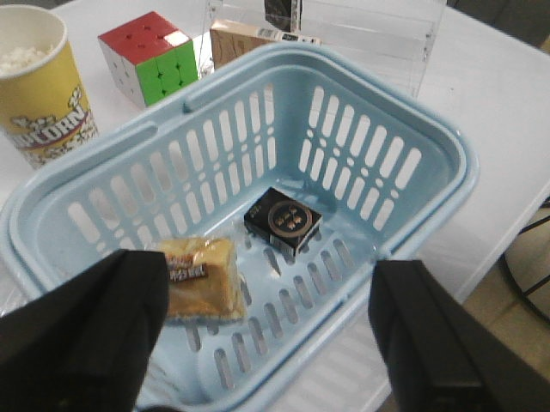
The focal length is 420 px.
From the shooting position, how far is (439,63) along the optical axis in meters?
0.678

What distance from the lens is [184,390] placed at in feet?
1.254

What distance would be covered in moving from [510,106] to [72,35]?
0.690m

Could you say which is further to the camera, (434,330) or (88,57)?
(88,57)

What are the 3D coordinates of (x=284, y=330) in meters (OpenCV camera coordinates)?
(0.009, 0.142, 0.417)

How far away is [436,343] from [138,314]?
0.194 feet

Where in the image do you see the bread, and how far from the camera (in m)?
(200, 280), 0.355 m

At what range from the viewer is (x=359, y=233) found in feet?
1.587

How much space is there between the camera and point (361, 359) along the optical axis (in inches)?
16.18

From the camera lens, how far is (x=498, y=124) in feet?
1.971

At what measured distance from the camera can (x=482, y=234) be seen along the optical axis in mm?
497

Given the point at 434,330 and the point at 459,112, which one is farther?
the point at 459,112

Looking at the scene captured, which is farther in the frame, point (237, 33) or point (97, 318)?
point (237, 33)

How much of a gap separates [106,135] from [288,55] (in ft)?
0.603

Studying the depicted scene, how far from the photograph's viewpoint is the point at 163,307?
106 millimetres

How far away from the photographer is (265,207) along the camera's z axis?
475mm

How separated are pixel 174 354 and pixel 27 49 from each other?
1.129 feet

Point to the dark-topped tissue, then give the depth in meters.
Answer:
(283,221), 0.462 meters

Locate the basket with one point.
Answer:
(404, 164)

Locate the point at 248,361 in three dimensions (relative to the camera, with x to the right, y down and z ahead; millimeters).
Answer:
(-25, 165, 400)
